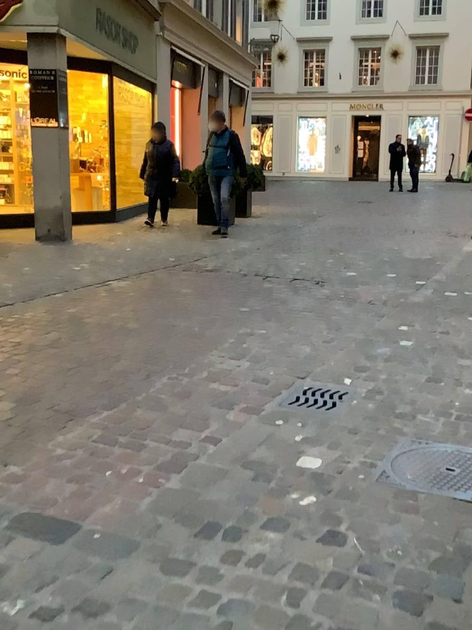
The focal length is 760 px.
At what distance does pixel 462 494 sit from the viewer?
2.78m

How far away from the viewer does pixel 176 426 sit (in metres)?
3.48

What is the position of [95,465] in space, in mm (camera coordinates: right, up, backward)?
(-556, -594, -3044)

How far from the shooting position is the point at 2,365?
428 centimetres

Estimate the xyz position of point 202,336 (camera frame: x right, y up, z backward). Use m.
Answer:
(-0.22, -0.14, -4.95)

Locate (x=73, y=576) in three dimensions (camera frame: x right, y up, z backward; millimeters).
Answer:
(-478, -771, -2287)

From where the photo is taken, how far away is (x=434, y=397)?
3.88 metres

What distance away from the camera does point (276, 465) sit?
10.1 ft

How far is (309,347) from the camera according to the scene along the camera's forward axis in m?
4.78

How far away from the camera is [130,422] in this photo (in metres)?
3.50

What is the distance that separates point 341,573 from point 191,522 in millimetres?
571

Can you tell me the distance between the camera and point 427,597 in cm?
214

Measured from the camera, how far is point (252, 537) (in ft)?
8.21
